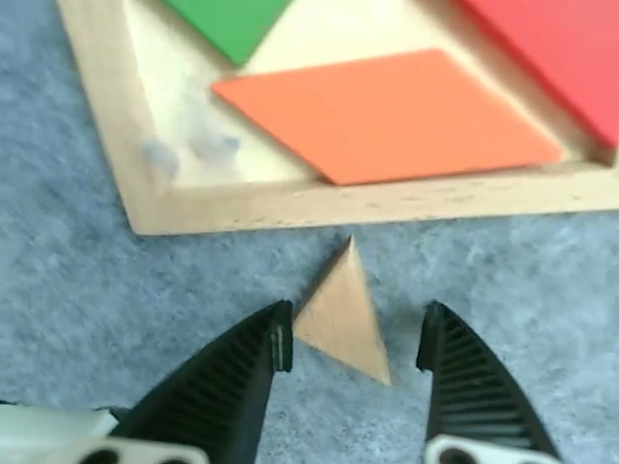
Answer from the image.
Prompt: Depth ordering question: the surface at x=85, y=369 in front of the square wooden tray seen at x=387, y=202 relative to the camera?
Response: No.

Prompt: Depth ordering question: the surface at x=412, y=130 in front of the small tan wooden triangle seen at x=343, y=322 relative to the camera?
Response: Yes.

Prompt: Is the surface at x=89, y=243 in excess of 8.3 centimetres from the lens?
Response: Yes.

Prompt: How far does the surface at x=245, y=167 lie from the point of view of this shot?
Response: 10.6 centimetres.

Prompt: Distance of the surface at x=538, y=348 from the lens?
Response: 12.5 centimetres.

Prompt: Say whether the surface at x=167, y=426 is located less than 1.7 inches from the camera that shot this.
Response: No.

